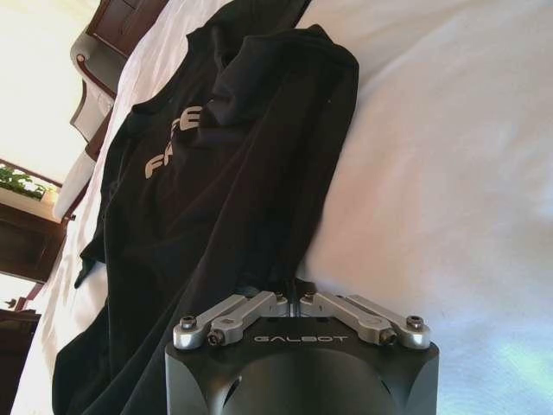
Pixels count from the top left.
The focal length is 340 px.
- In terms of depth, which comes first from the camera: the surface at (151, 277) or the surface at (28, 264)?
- the surface at (151, 277)
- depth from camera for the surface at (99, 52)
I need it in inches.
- approximately 111.9 inches
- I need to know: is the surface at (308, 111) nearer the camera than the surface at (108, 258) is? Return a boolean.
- true
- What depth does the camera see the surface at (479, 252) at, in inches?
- approximately 5.9 inches
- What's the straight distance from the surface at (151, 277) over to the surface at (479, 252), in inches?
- approximately 12.3 inches
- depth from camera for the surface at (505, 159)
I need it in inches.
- approximately 6.4 inches
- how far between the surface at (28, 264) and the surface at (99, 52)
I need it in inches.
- approximately 119.1 inches
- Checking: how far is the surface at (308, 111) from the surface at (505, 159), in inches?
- approximately 5.3 inches
